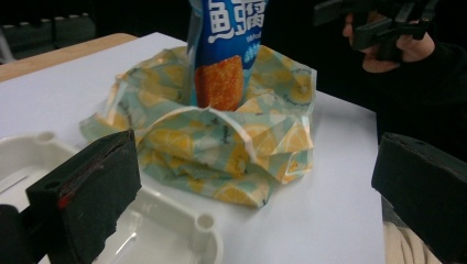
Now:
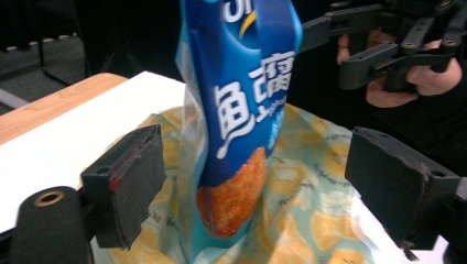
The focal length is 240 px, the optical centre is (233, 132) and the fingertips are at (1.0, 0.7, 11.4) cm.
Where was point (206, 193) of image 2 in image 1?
[201, 69]
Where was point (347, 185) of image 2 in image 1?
[304, 105]
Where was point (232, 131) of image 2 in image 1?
[218, 33]
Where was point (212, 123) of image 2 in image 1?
[206, 20]
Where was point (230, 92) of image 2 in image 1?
[218, 8]
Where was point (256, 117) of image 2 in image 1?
[235, 31]
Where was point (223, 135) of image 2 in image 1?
[212, 31]
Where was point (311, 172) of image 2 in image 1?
[280, 98]
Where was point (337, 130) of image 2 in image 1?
[300, 66]
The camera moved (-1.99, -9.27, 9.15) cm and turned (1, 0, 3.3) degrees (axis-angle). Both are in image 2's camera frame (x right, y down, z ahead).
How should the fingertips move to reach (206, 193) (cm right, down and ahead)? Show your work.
Same point in image 1: (201, 69)
Lens distortion: small
Without the rotation = (201, 69) rotated by (-1, 0, -3.3) degrees = (198, 75)
Disparity in y = 75 − 193 = -118 px
Pixels from centre = 75 − 132 = -57 px
Depth = (focal length × move down − pixels from centre × move ahead) ÷ disparity = (240 × (-9.27) − (-57) × 9.15) ÷ (-118) = (-2224.8 − (-521.55)) ÷ (-118) = -1703.25 ÷ (-118) = 14.4 cm
Right of the camera = (x − centre x) × depth ÷ focal length = (206 − 233) × 14.4 ÷ 240 = -1.6 cm
Down from the camera = (y − centre y) × depth ÷ focal length = (193 − 132) × 14.4 ÷ 240 = 3.7 cm
Offset = (right, down, depth) − fingertips = (-1.6, 3.7, 14.4) − (1.0, 0.7, 11.4) = (-2.6, 3.0, 3.0) cm
If I closed now, would that point be between the fingertips? no
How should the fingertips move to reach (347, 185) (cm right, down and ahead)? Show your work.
Same point in image 1: (304, 105)
Lens distortion: small
Without the rotation = (304, 105) rotated by (-1, 0, -3.3) degrees = (302, 105)
Disparity in y = 105 − 185 = -80 px
Pixels from centre = 105 − 132 = -27 px
Depth = (focal length × move down − pixels from centre × move ahead) ÷ disparity = (240 × (-9.27) − (-27) × 9.15) ÷ (-80) = (-2224.8 − (-247.05)) ÷ (-80) = -1977.75 ÷ (-80) = 24.7 cm
Right of the camera = (x − centre x) × depth ÷ focal length = (347 − 233) × 24.7 ÷ 240 = 11.7 cm
Down from the camera = (y − centre y) × depth ÷ focal length = (185 − 132) × 24.7 ÷ 240 = 5.5 cm
Offset = (right, down, depth) − fingertips = (11.7, 5.5, 24.7) − (1.0, 0.7, 11.4) = (10.7, 4.8, 13.3) cm
If I closed now, would that point be between the fingertips? no
